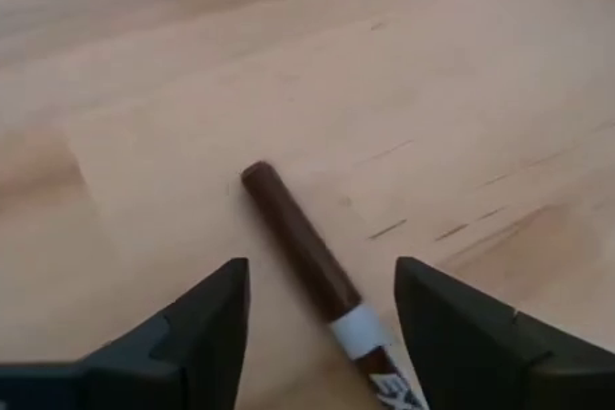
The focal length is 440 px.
What's the straight-line gap from fingertip to the brown cap at (x=307, y=257), in m?
0.013 meters

